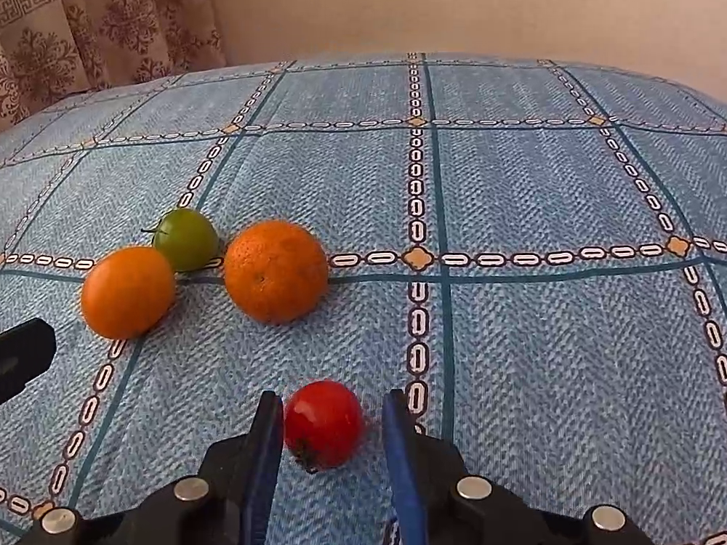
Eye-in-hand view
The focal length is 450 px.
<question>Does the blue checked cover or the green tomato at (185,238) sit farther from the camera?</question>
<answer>Probably the green tomato.</answer>
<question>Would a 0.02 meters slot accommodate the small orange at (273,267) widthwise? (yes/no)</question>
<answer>no</answer>
